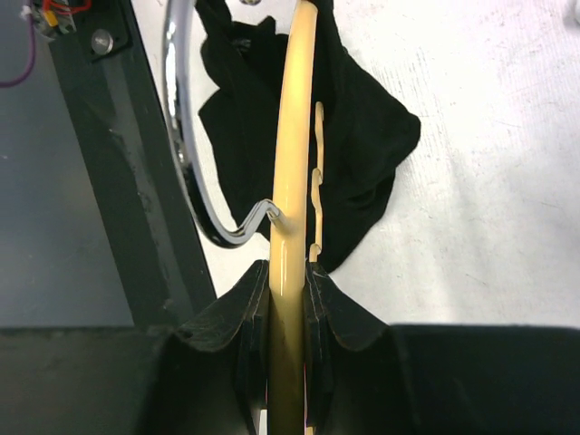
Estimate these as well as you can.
Input: Next: depth of pixel (293,128) minus depth of pixel (32,392). In centimeters, please. A rough figure will do. Digits only.
Output: 10
Input: Pixel (234,314) and pixel (293,128): distance? In centimeters, please. A rough figure will do. Digits only.
Output: 7
Input: In terms of distance from the camera, does pixel (234,314) exceed pixel (50,120)? True or false?
Output: False
Input: Tell me the distance between the camera and pixel (370,29). In centimeters, please. A rough figure will do. Digits only.
Output: 36
